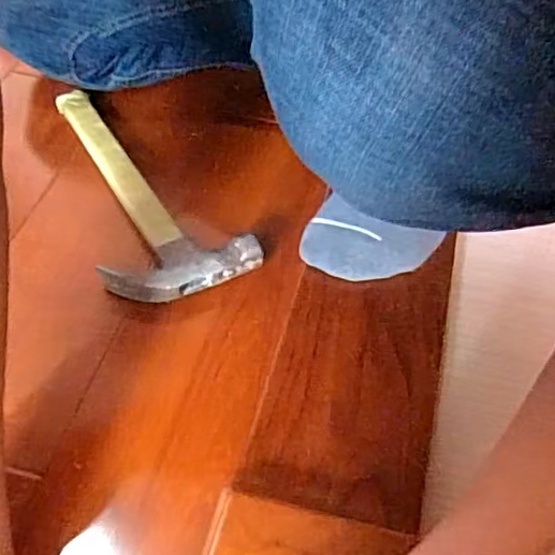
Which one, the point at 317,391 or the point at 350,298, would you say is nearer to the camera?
the point at 317,391

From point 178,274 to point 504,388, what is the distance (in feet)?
0.880

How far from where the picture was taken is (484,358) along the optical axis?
522 millimetres

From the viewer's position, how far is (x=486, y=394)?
0.497 m

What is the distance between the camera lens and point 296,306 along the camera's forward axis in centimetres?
53.1

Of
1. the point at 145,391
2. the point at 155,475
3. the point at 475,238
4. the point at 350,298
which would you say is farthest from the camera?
the point at 475,238

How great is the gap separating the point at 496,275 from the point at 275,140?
0.250 meters

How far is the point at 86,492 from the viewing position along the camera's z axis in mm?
423

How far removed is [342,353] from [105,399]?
0.181 meters

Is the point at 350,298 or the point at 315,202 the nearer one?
the point at 350,298

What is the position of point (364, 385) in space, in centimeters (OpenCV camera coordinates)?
(6.5, 8.2, 48.7)

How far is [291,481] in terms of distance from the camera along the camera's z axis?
1.410ft

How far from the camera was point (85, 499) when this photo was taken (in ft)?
1.373

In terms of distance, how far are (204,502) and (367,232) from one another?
0.255 meters

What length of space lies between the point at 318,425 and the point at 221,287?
0.480 ft

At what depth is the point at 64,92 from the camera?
2.198 ft

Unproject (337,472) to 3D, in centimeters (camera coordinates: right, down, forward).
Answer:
(4.1, 13.3, 43.9)

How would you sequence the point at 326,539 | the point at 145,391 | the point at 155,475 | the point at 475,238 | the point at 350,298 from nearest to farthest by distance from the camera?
1. the point at 326,539
2. the point at 155,475
3. the point at 145,391
4. the point at 350,298
5. the point at 475,238

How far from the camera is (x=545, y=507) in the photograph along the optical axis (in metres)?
0.330

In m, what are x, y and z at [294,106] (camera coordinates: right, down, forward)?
(0.006, -0.057, 0.217)

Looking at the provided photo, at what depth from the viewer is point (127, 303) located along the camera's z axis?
52.4 cm

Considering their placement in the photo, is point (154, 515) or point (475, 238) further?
point (475, 238)

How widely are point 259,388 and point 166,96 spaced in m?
0.364
